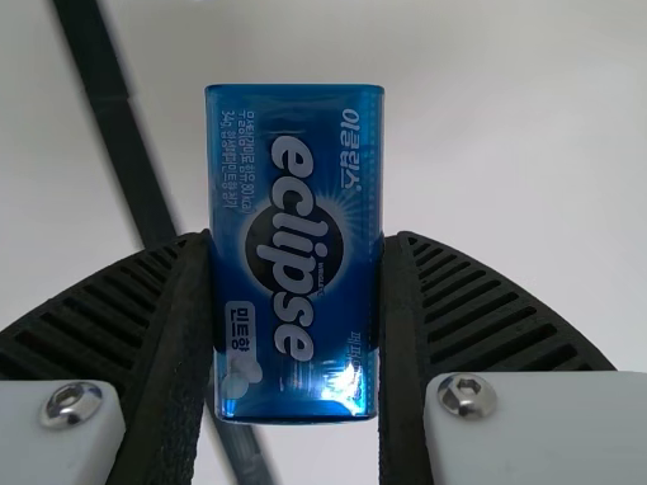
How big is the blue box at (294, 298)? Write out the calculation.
Real size: about 7.0 cm
Edge pixels: (294, 85), (294, 422)
Size in pixels = 422 - 85 = 337 px
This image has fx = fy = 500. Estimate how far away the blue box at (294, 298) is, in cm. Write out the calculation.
Depth = focal length * real size / size in pixels = 500 * 7.0 / 337 = 10.4 cm
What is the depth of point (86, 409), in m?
0.060
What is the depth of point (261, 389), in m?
0.106
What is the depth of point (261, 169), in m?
0.101
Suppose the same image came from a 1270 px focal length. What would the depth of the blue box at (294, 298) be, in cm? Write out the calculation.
Depth = focal length * real size / size in pixels = 1270 * 7.0 / 337 = 26.4 cm
